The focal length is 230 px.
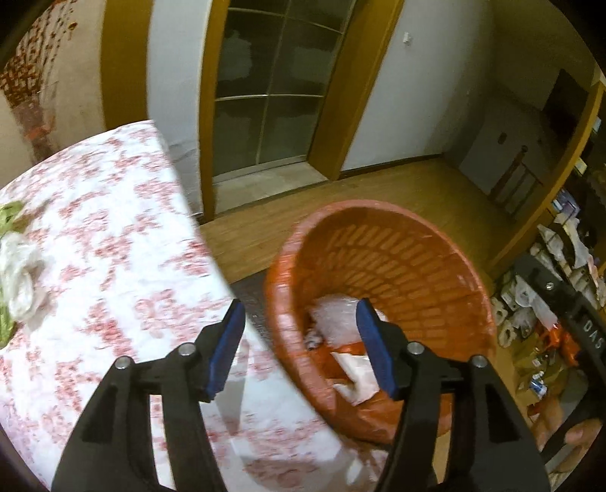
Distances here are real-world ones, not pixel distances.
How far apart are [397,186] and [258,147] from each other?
1.255 meters

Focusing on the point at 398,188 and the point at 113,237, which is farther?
the point at 398,188

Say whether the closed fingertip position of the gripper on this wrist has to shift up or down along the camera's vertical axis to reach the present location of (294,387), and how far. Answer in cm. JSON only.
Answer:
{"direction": "down", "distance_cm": 5.5}

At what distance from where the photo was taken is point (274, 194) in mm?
1412

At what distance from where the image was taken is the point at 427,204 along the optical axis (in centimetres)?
186.9

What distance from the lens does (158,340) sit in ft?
0.408

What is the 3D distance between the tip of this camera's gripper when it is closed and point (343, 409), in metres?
0.083

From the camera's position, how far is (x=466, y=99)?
207.7 cm

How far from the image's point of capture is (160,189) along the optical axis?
212mm

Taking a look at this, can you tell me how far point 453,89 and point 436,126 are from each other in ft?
1.820

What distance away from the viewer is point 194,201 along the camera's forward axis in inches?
40.01

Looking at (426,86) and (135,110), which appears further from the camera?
(426,86)

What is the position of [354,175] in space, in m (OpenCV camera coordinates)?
(0.441, -0.589, 1.818)

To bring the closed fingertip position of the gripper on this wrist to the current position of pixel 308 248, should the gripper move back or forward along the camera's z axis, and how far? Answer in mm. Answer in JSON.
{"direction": "forward", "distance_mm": 108}

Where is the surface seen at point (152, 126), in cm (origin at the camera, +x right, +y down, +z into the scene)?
(-26.0, -21.1, 30.7)

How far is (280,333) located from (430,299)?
0.267 m

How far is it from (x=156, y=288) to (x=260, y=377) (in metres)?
0.098

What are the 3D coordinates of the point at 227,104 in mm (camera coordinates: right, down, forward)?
(-384, -750, 1013)

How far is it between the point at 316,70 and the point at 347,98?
26.9cm

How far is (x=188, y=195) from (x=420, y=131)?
226.5 cm

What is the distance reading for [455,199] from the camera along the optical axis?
2.176 m

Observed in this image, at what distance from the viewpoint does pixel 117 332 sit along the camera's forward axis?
0.117 meters

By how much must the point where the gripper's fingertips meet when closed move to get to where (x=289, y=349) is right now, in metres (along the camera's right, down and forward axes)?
(-0.008, 0.037, 0.022)

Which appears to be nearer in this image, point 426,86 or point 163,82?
point 163,82

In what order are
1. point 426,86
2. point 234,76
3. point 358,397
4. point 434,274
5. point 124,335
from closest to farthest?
point 124,335
point 358,397
point 434,274
point 234,76
point 426,86

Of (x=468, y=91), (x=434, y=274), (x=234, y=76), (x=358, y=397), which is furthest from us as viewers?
(x=468, y=91)

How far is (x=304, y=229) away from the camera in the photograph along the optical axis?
227mm
